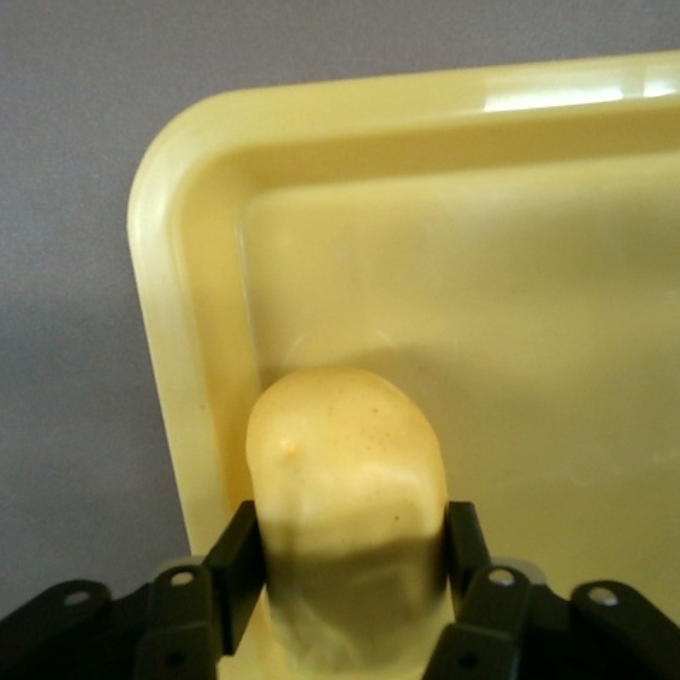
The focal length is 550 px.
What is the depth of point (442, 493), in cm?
14.2
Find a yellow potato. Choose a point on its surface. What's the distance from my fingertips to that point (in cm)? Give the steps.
Where the fingertips would meet: at (358, 553), depth ≈ 16.4 cm
Yellow potato: at (347, 496), depth ≈ 13.1 cm
Ahead = object depth − fingertip depth = 13.1 − 16.4 = -3.3 cm
Right of the fingertips ≈ 0.0 cm
Down from the fingertips ≈ -2.6 cm
Straight-line distance = √(ahead² + right² + down²) = √((-3.3)² + 0.0² + (-2.6)²) = 4.2 cm
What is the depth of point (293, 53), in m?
0.172
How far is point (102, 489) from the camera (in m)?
0.199
